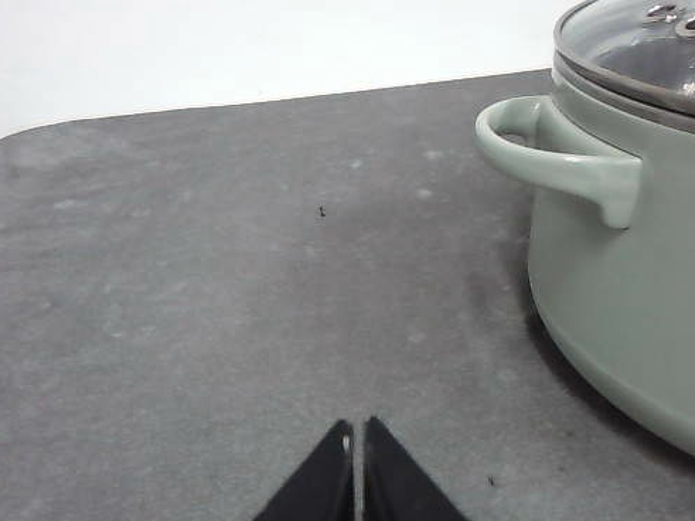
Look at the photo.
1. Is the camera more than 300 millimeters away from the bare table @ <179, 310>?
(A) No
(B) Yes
B
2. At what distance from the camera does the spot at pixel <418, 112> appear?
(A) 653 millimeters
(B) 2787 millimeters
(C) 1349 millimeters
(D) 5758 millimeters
A
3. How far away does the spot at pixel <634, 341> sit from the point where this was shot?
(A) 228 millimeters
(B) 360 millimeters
A
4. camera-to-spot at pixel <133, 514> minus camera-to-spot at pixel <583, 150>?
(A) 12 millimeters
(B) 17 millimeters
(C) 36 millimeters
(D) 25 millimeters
C
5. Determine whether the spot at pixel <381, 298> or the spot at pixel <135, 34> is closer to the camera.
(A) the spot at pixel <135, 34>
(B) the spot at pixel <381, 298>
B
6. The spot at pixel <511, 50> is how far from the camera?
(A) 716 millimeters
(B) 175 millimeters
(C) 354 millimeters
A
